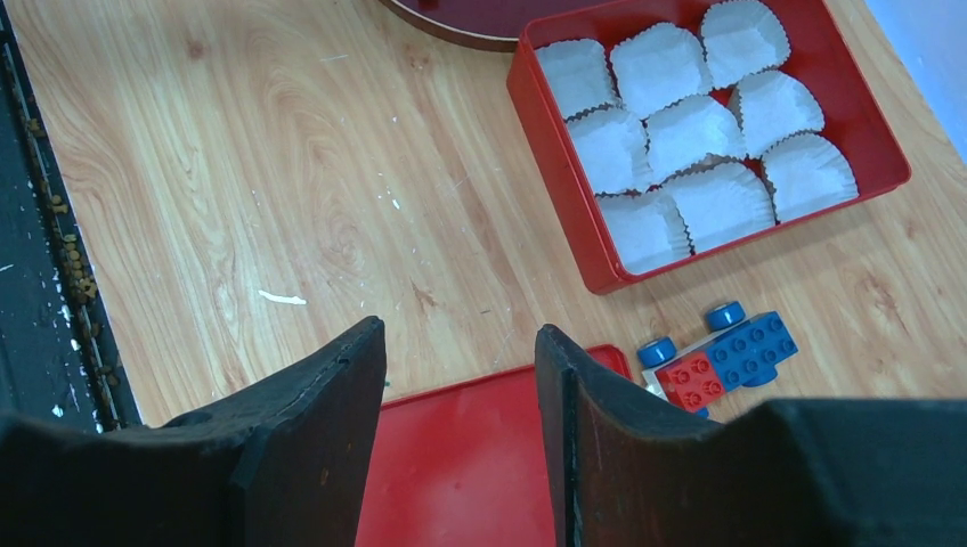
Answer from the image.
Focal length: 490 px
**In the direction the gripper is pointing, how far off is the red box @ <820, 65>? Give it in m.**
Still 0.309 m.

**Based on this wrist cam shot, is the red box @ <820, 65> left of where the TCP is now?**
No

